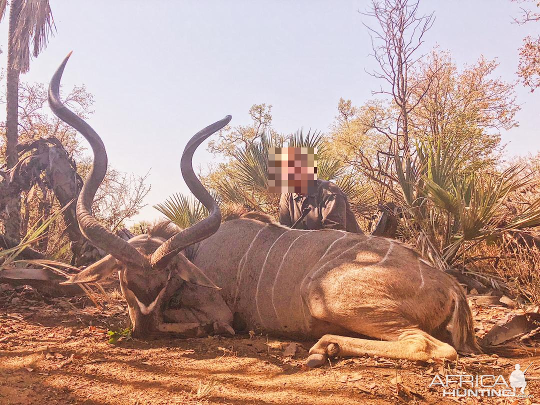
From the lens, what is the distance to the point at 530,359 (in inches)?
102

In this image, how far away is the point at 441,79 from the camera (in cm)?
1532

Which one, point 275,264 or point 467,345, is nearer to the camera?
point 467,345

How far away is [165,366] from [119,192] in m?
6.42

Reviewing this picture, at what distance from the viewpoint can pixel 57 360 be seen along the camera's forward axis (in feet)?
8.41

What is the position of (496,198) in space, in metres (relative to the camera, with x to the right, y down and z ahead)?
(2.49, -0.05, 4.22)

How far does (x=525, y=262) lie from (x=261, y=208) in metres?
4.81

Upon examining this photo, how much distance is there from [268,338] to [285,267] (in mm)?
637

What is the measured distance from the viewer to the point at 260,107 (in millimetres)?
16016

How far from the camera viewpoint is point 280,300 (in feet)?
11.0

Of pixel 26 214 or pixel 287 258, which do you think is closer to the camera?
pixel 287 258

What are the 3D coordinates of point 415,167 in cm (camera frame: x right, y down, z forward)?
(204, -49, 539)

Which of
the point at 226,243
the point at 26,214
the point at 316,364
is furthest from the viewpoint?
the point at 26,214

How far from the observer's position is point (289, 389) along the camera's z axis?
2.12 metres

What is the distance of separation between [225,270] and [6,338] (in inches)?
72.4

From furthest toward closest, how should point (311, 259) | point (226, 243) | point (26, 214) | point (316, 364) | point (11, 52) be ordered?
point (11, 52) > point (26, 214) > point (226, 243) > point (311, 259) > point (316, 364)

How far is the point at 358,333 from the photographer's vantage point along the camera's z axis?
291cm

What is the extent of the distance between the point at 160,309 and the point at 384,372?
199 centimetres

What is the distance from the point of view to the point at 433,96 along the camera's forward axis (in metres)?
15.0

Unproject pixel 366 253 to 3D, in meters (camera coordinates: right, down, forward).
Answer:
(0.79, 0.42, 3.13)

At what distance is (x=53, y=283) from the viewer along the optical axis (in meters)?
4.44

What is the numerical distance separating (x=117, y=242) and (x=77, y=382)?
1236mm

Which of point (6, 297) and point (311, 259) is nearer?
point (311, 259)
